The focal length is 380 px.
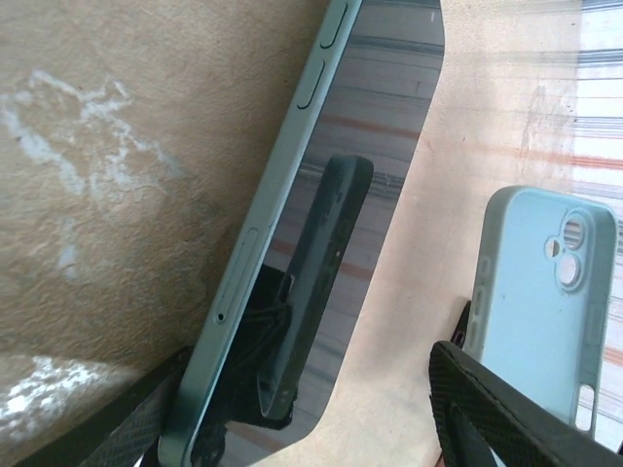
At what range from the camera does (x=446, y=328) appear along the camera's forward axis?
0.278m

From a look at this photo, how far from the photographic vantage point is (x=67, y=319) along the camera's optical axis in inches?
2.78

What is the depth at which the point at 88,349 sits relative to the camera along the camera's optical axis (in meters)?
0.075

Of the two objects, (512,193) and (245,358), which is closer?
(245,358)

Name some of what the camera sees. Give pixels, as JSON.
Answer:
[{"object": "phone", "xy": [360, 145]}]

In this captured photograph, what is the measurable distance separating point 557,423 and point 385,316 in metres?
0.125

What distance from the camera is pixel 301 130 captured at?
7.8 centimetres

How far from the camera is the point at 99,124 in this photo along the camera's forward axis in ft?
0.219

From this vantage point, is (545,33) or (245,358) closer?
(245,358)

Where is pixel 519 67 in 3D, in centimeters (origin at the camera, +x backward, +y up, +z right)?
(-26.1, 11.3, 14.7)

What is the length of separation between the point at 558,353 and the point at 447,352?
0.128 m

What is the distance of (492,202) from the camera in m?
0.158

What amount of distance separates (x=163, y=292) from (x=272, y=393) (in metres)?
0.036

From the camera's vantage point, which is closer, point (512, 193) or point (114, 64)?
point (114, 64)

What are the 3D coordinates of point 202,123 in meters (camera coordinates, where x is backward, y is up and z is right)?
(-0.082, 0.023, -0.023)

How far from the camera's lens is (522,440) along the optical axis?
0.060 m

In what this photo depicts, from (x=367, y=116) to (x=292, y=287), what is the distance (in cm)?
5.7

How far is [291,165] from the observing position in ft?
0.255
